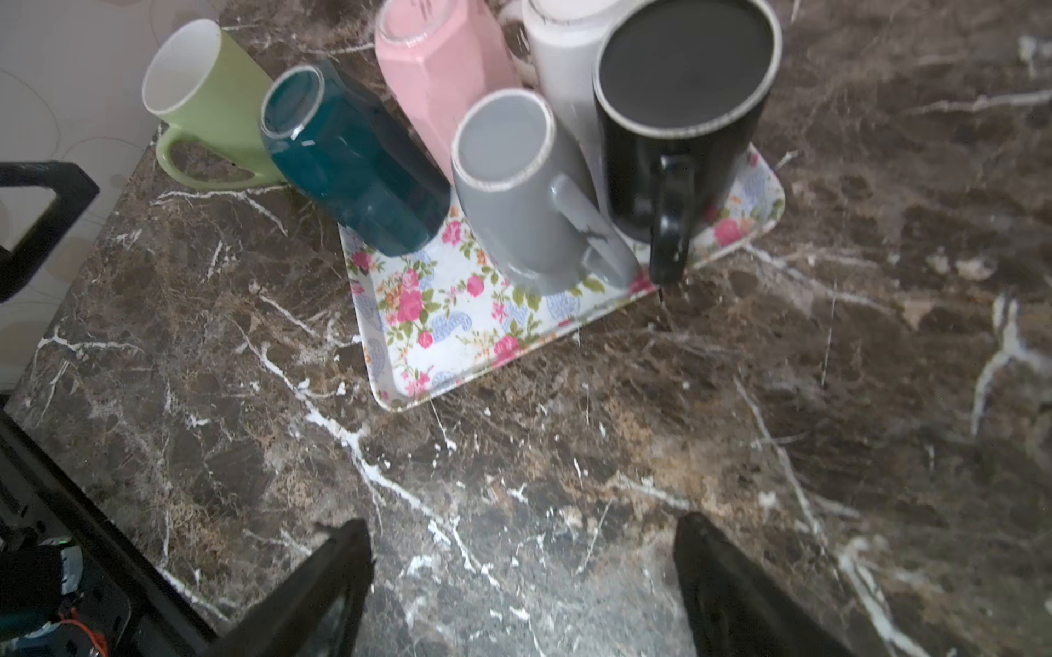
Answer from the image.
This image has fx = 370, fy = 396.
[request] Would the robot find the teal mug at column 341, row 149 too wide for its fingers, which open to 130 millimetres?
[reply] no
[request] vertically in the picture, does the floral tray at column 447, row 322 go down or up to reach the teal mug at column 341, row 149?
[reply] up
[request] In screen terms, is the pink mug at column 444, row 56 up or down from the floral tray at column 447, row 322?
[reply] up
